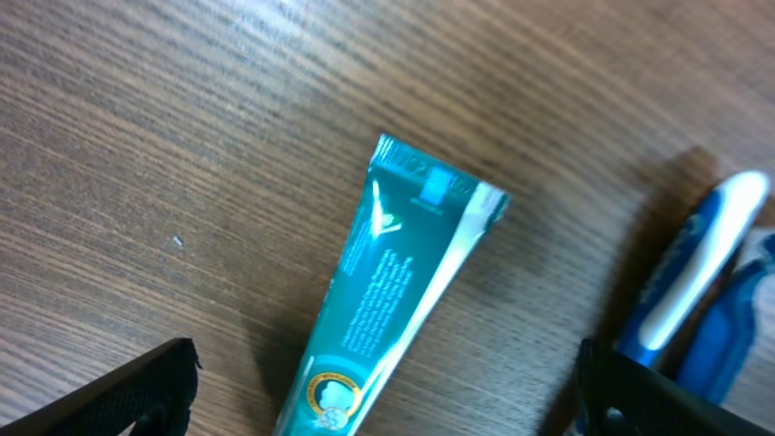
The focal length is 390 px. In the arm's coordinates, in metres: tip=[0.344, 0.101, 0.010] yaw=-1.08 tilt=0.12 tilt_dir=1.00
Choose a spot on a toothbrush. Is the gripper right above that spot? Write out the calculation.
Toothbrush: at (704, 246)
Going straight down, the gripper lands at: (385, 340)
Gap right in the picture ≈ 0.074 m
Gap up in the picture ≈ 0.028 m
Picture right, in the arm's axes = (cos(yaw), sin(yaw)) = (cos(-1.08), sin(-1.08)) = (0.471, -0.882)
Picture up, in the arm's axes = (-sin(yaw), cos(yaw)) = (0.882, 0.471)
Move = gap right · picture right + gap up · picture up = 0.074 · (0.471, -0.882) + 0.028 · (0.882, 0.471) = (0.060, -0.052) m
Goal = tip + move = (0.344, 0.101) + (0.060, -0.052) = (0.404, 0.049) m
Length of the move = √(0.060² + (-0.052)²) = 0.079 m
Lined up (within 0.02 m)? 0.079 ≥ 0.02, so no
